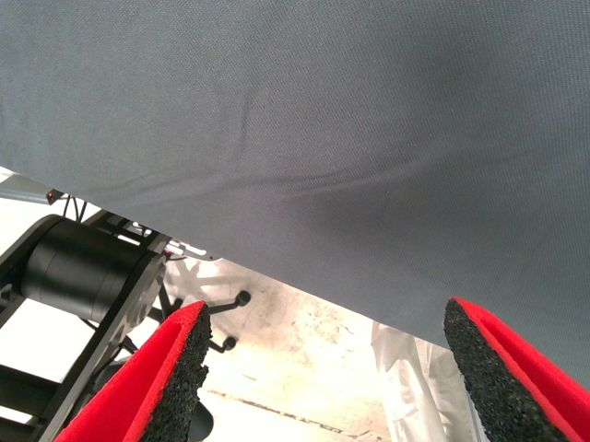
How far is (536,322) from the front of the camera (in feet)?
0.70

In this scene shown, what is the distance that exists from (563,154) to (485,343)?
11.8 cm

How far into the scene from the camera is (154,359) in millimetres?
74

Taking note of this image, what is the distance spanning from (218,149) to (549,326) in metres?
0.22

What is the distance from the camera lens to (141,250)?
1.691 feet

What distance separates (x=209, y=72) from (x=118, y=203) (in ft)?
0.33

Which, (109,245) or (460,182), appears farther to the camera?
(109,245)

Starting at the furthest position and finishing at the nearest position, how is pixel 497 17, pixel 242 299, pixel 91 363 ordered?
pixel 242 299 > pixel 91 363 > pixel 497 17

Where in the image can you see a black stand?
[82, 277]

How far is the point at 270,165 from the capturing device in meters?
0.18

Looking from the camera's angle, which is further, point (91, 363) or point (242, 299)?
point (242, 299)

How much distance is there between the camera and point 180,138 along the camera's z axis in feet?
0.57

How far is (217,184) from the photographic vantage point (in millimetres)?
187

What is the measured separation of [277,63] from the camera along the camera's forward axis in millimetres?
146

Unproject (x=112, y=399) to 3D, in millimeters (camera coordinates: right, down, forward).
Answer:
(-33, 31, 64)

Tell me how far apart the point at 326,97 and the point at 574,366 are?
23.6cm

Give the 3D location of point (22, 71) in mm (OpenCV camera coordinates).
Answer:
(-128, -73, 163)

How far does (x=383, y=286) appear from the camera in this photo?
8.46 inches
